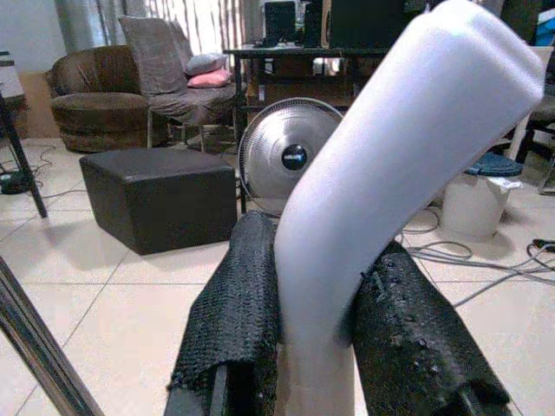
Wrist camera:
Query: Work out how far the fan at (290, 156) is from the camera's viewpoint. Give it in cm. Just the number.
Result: 115
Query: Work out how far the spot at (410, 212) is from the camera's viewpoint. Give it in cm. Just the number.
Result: 7
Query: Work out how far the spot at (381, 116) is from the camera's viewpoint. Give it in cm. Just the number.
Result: 6
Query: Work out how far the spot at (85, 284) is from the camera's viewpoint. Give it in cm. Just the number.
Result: 103
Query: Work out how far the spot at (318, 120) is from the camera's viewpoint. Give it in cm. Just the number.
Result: 116
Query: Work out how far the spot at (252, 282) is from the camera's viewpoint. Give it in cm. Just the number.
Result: 6
